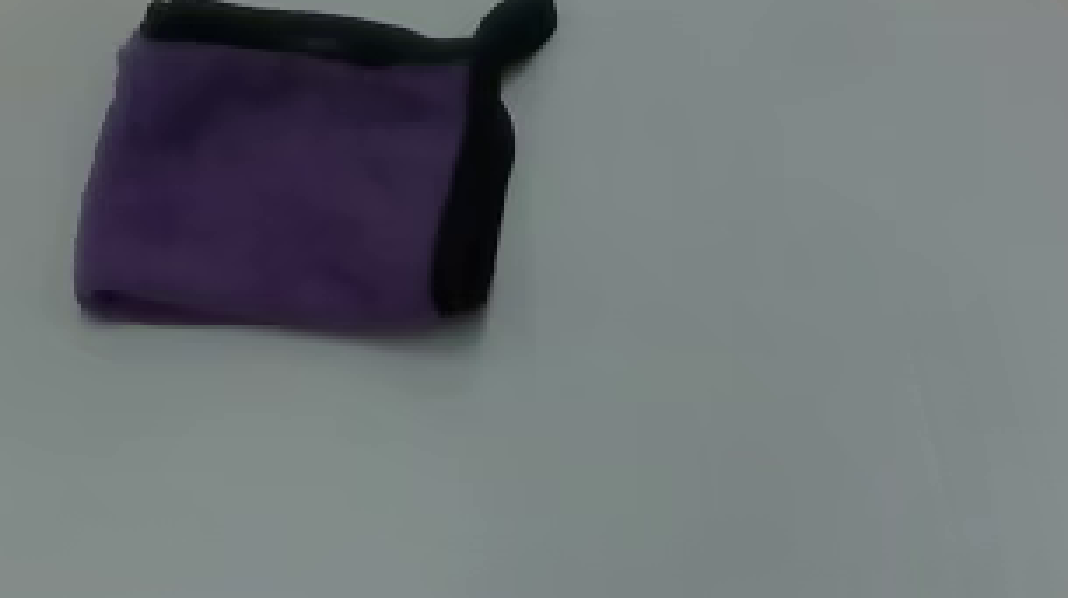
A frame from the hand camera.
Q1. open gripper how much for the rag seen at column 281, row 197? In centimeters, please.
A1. 11.5 cm, roughly.

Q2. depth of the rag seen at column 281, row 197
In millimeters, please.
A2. I'd say 573 mm.

